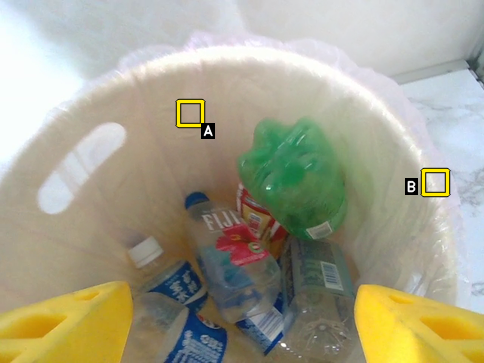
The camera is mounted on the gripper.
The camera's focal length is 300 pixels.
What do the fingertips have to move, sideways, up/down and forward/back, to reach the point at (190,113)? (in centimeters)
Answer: left by 4.8 cm, up by 1.9 cm and forward by 19.4 cm
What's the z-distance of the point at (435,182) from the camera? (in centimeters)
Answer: 13.2 cm
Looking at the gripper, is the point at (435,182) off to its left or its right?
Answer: right
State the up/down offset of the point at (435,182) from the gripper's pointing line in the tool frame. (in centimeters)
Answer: up by 1.7 cm
